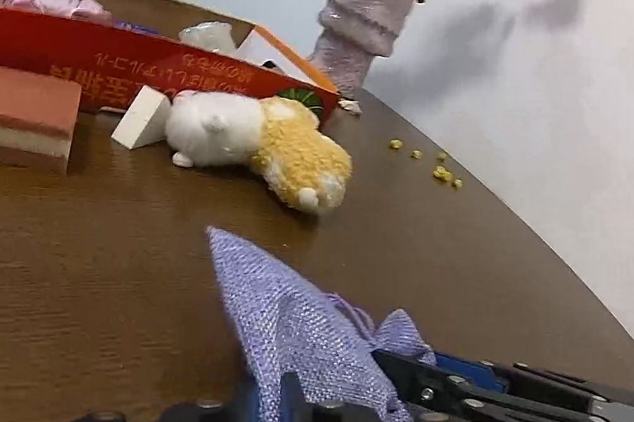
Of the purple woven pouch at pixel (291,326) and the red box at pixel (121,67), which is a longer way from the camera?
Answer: red box
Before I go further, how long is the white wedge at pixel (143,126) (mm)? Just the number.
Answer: 43
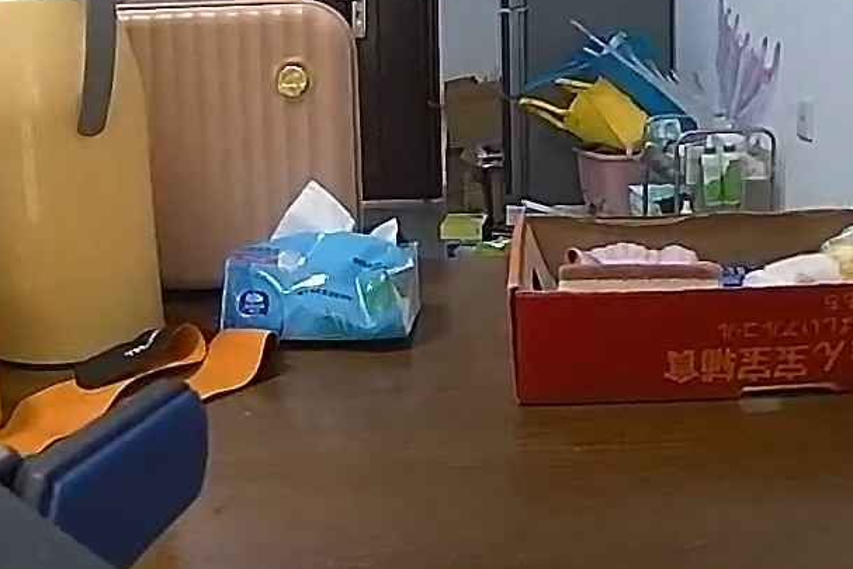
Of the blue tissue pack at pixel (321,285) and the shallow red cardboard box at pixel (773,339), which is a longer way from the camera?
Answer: blue tissue pack
